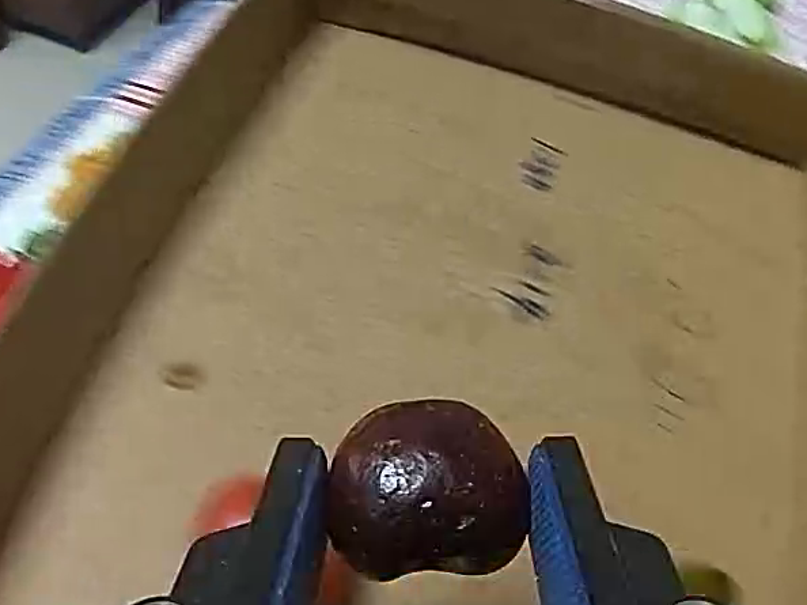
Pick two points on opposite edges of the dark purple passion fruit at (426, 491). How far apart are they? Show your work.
Physical size: about 2.5 cm
Edge pixels: (420, 400), (433, 572)
Size in pixels = sqrt((433 - 420)^2 + (572 - 400)^2) = 172 px
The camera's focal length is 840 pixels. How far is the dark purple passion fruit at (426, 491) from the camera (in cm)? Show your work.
Distance from the camera = focal length * physical size / size in pixels = 840 * 2.5 / 172 = 12.2 cm
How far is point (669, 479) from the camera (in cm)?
20.5
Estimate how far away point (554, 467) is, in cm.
11.2
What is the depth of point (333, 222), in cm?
24.7
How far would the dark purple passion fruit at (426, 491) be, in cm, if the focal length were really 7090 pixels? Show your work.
Distance from the camera = focal length * physical size / size in pixels = 7090 * 2.5 / 172 = 103.1 cm
